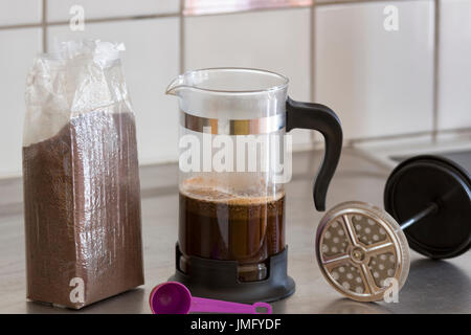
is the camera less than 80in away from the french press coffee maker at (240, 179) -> Yes
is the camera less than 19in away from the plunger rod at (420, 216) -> No
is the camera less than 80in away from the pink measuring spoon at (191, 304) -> Yes
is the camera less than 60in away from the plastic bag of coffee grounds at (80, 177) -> Yes
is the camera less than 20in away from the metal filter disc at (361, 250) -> No
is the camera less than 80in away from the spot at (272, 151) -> Yes
